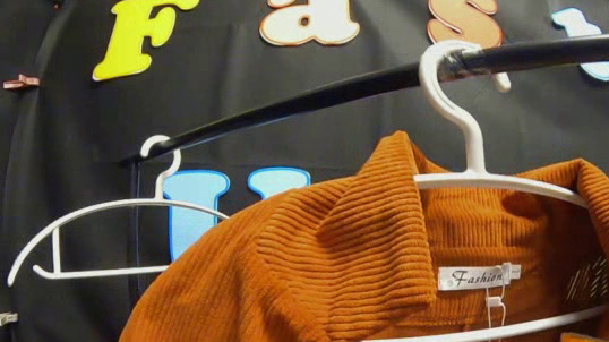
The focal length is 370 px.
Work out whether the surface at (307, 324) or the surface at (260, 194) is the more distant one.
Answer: surface at (260, 194)
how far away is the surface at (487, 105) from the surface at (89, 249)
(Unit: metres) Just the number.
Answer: 1.013
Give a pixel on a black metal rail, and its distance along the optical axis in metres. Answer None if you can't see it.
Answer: (588, 52), 0.141 metres
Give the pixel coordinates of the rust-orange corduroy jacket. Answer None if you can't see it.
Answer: (272, 299)
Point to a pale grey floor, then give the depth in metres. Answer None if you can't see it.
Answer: None
